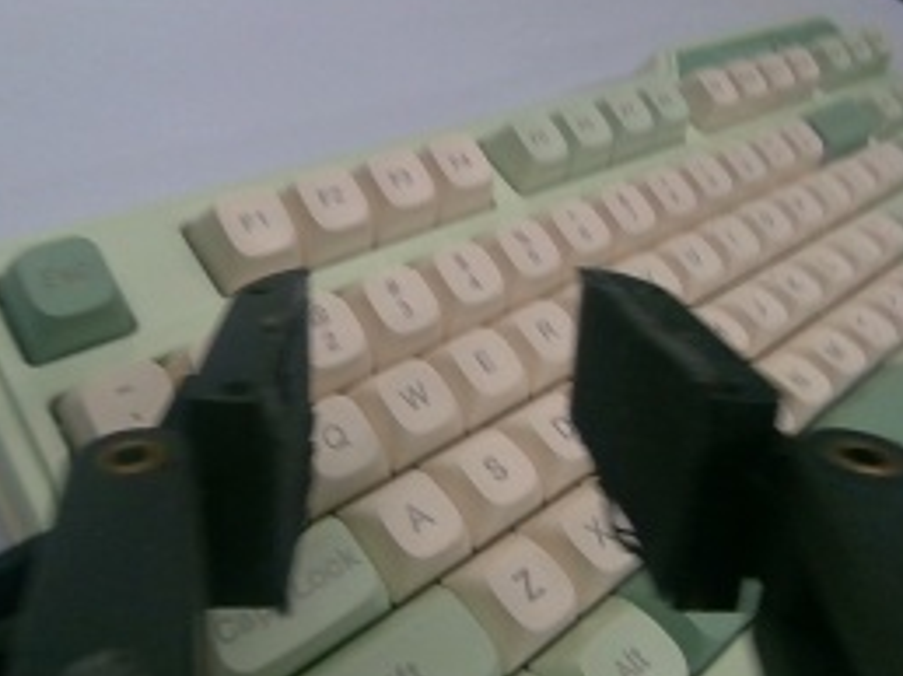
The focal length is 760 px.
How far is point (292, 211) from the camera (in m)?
0.157
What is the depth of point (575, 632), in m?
0.126
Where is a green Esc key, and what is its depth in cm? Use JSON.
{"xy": [61, 299], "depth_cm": 12.7}
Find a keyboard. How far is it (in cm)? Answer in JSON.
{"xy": [768, 173], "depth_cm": 22.5}
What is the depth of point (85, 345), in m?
0.132
